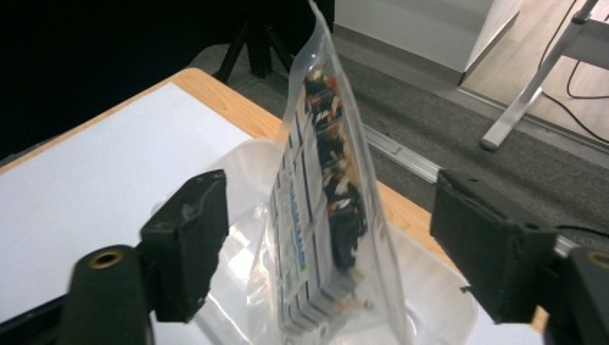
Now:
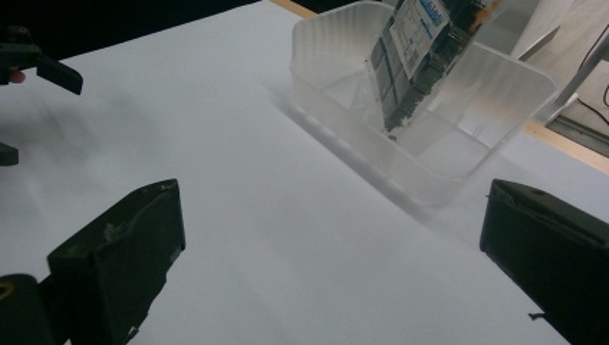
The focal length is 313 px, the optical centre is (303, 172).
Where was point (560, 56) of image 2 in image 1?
[523, 44]
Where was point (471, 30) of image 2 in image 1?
[335, 309]
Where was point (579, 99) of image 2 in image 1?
[543, 93]
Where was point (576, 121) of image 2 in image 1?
[542, 118]
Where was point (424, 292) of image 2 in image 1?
out of view
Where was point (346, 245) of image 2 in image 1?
out of view
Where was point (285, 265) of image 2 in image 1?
out of view
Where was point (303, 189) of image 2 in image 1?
out of view
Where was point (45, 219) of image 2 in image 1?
out of view
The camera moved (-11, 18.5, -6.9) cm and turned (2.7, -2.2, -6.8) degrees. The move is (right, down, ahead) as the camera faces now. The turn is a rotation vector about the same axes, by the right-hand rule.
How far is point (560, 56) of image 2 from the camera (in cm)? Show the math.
In image 1: (523, 44)
Lens distortion: small
Corrected for the turn = (523, 44) rotated by (-2.7, 2.2, 6.8) degrees = (551, 85)
Parallax in y = 85 − 56 = 29 px
Pixels from centre = 85 − 172 = -87 px
Depth = (focal length × move down − pixels from centre × move ahead) ÷ parallax = (313 × 18.5 − (-87) × (-6.9)) ÷ 29 = (5790.5 − 600.3) ÷ 29 = 5190.2 ÷ 29 = 179.0 cm
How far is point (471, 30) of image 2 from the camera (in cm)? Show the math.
In image 1: (335, 309)
Lens distortion: small
Corrected for the turn = (335, 309) rotated by (-2.7, 2.2, 6.8) degrees = (330, 331)
Parallax in y = 331 − 30 = 301 px
Pixels from centre = 331 − 172 = 159 px
Depth = (focal length × move down − pixels from centre × move ahead) ÷ parallax = (313 × 18.5 − 159 × (-6.9)) ÷ 301 = (5790.5 − (-1097.1)) ÷ 301 = 6887.6 ÷ 301 = 22.9 cm
